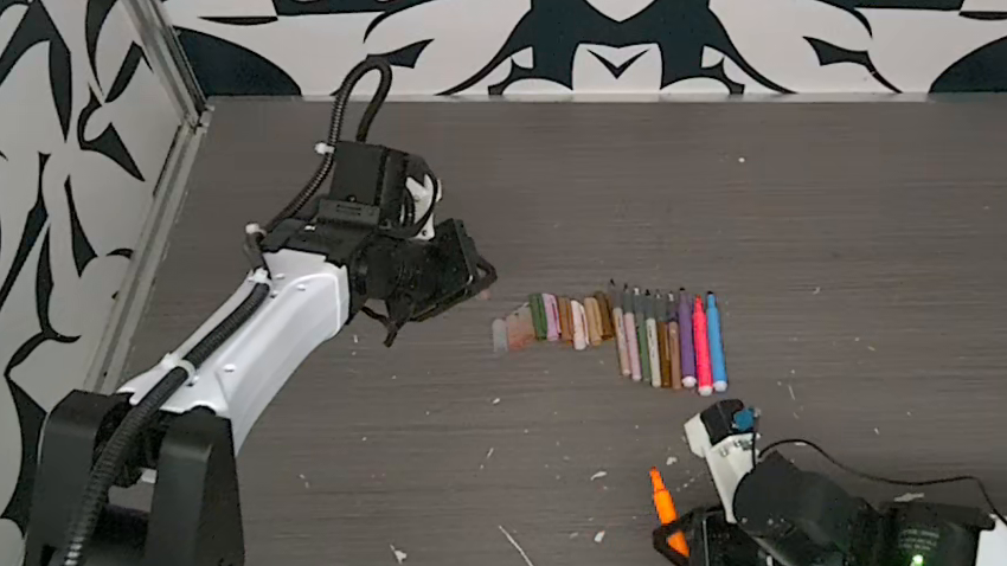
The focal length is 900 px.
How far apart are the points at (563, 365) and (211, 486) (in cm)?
54.6
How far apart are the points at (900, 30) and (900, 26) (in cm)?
0.6
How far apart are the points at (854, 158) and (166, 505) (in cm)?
96.7
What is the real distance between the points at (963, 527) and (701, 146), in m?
0.710
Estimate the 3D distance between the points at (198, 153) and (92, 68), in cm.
19.9
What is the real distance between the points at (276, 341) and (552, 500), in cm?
41.4
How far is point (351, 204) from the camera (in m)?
0.714
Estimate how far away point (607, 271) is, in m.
1.062
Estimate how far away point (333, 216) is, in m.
0.715
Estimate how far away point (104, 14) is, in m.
1.082
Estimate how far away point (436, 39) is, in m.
1.203
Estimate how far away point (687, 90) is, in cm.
127.4
